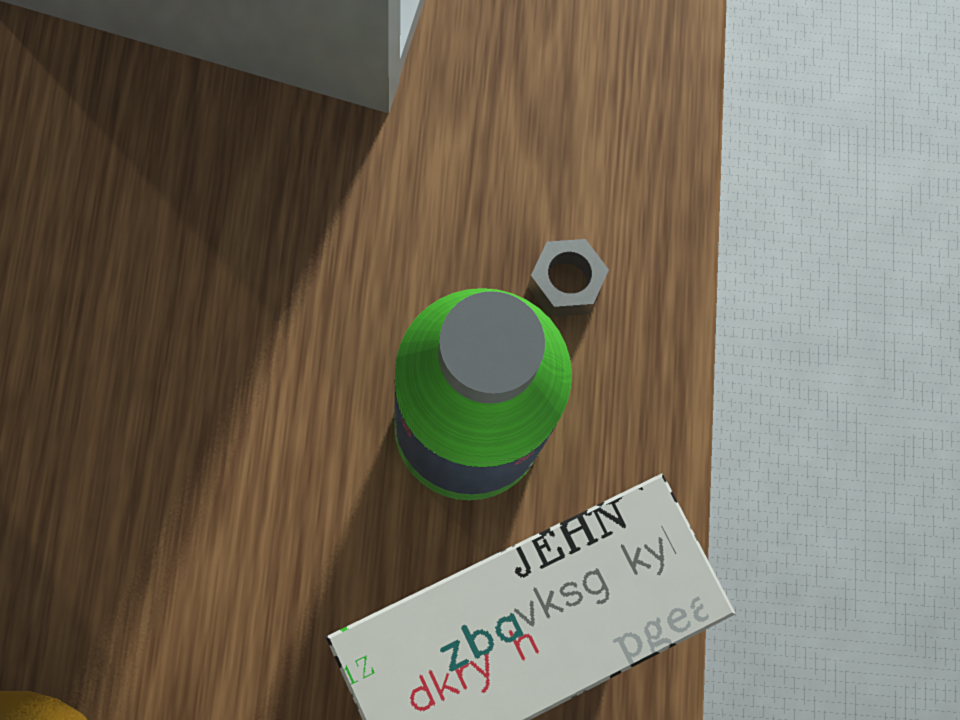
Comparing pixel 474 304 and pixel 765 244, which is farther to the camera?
pixel 765 244

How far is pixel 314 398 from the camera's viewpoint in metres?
0.480

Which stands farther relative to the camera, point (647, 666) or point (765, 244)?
point (765, 244)

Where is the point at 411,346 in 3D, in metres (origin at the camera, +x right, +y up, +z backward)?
(-0.021, 0.004, -0.396)

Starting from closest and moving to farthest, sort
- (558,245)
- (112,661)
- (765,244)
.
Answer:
(112,661)
(558,245)
(765,244)

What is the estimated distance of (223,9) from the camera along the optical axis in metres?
0.467

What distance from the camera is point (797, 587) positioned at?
133.0 cm

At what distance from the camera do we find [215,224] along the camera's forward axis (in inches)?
19.49

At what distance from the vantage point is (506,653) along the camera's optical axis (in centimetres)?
29.9

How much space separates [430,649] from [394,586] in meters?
0.169

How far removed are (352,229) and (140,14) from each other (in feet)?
0.372

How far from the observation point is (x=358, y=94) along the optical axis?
503mm

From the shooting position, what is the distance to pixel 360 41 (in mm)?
461

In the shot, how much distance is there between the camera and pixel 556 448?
0.482m

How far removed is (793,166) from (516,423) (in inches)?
44.89

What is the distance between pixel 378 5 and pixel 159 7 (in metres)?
0.097

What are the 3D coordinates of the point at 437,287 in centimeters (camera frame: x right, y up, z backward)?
(-1.6, 2.8, -49.4)
